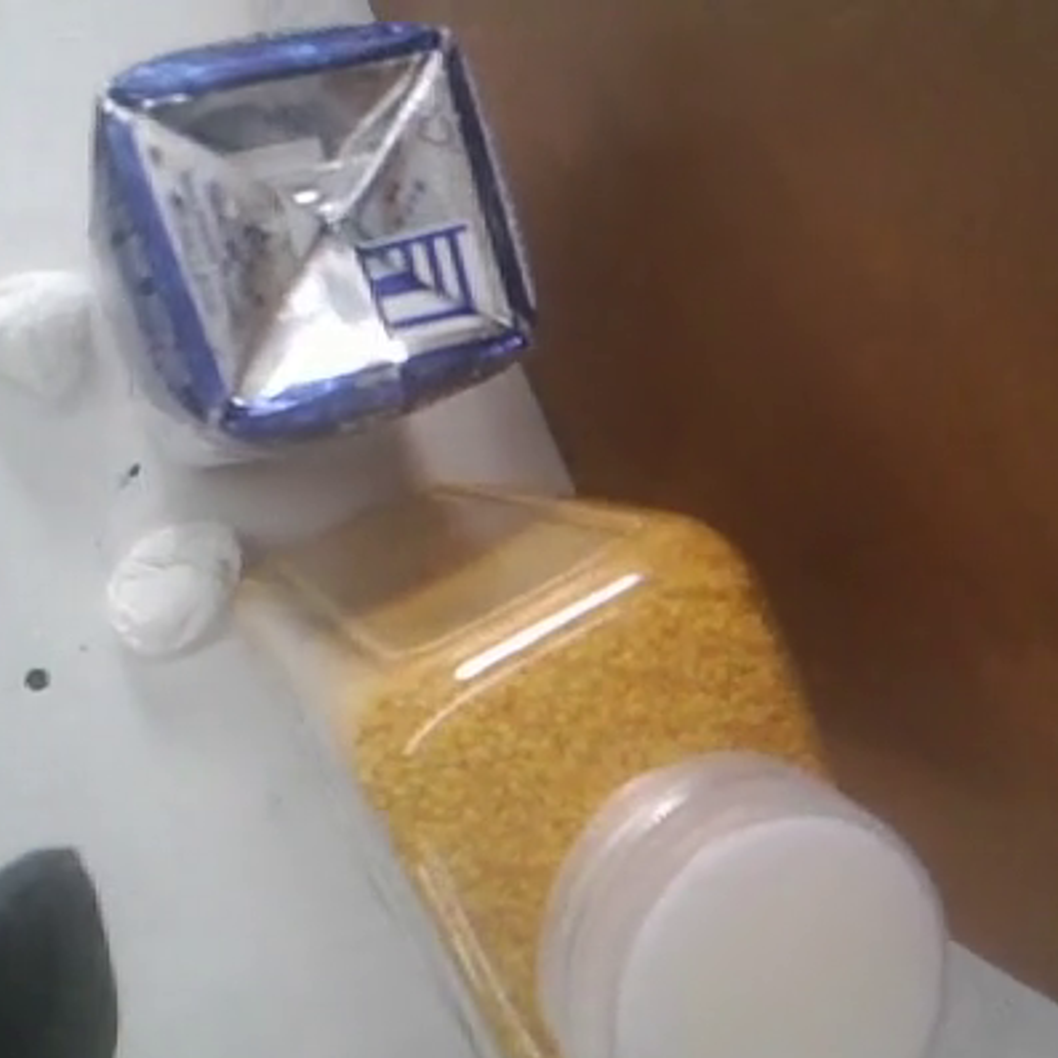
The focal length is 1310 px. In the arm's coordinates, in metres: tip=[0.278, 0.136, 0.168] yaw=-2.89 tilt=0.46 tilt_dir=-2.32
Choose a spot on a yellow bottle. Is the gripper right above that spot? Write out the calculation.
Yellow bottle: at (694, 944)
Spot straight below the gripper: (582, 921)
Offset right in the image ≈ 0.009 m
Offset up in the image ≈ -0.001 m
Image right, in the arm's axes = (cos(yaw), sin(yaw)) = (cos(-2.89), sin(-2.89)) = (-0.969, -0.249)
Image up, in the arm's axes = (-sin(yaw), cos(yaw)) = (0.249, -0.969)
Move = offset right × image right + offset up × image up = 0.009 × (-0.969, -0.249) + (-0.001) × (0.249, -0.969) = (-0.009, -0.001) m
Goal = tip + move = (0.278, 0.136) + (-0.009, -0.001) = (0.269, 0.135) m
Length of the move = √((-0.009)² + (-0.001)²) = 0.009 m
Lined up (within 0.02 m)? 0.009 < 0.02, so yes
